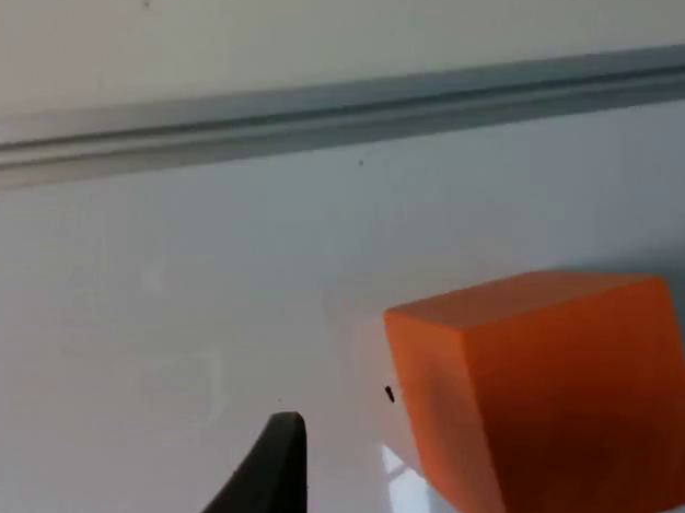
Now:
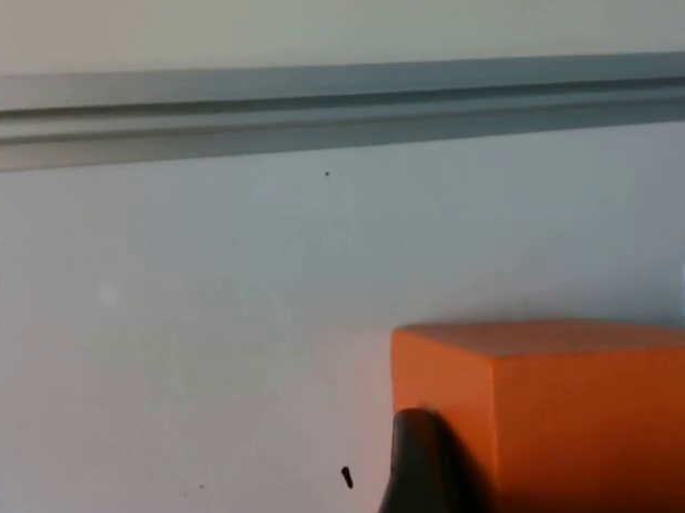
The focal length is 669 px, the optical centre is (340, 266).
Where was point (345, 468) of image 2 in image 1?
[387, 387]
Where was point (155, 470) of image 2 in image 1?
[243, 393]
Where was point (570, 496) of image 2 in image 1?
[546, 384]
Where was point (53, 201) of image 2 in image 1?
[159, 194]
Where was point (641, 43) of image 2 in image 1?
[616, 41]
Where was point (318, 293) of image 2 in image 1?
[359, 256]
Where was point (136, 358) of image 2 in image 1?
[225, 309]
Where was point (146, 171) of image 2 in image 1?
[225, 168]
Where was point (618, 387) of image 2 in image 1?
[578, 307]
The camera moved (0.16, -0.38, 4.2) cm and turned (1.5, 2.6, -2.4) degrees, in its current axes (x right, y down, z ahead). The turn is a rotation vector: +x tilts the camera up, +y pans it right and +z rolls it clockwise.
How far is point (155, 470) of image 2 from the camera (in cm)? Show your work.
Match in image 1: (243, 393)
Lens distortion: small
With the camera's turn undone = (243, 393) rotated by (-1.5, -2.6, 2.4) degrees = (205, 407)
Disparity in y = 407 − 470 = -63 px
Pixels from centre = 407 − 266 = 141 px
Depth = (focal length × move down − pixels from centre × move ahead) ÷ disparity = (669 × (-0.38) − 141 × 4.2) ÷ (-63) = (-254.22 − 592.2) ÷ (-63) = -846.42 ÷ (-63) = 13.4 cm
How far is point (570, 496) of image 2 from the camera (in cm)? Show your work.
Match in image 1: (546, 384)
Lens distortion: small
With the camera's turn undone = (546, 384) rotated by (-1.5, -2.6, 2.4) degrees = (509, 408)
Disparity in y = 408 − 496 = -88 px
Pixels from centre = 408 − 266 = 142 px
Depth = (focal length × move down − pixels from centre × move ahead) ÷ disparity = (669 × (-0.38) − 142 × 4.2) ÷ (-88) = (-254.22 − 596.4) ÷ (-88) = -850.62 ÷ (-88) = 9.7 cm
